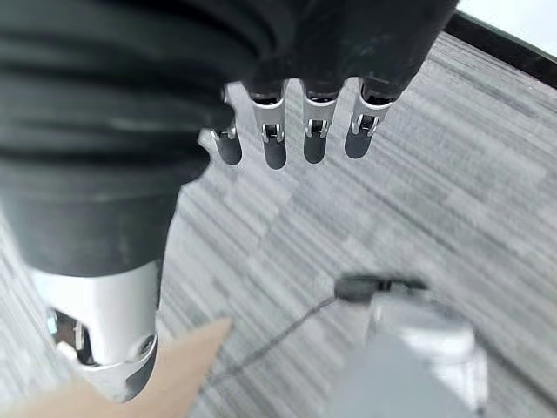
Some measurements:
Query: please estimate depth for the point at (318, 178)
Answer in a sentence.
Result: That's 64.4 centimetres.
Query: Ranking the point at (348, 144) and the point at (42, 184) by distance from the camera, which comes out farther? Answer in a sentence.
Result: That would be the point at (348, 144).
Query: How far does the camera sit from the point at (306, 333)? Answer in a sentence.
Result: That's 63.1 centimetres.
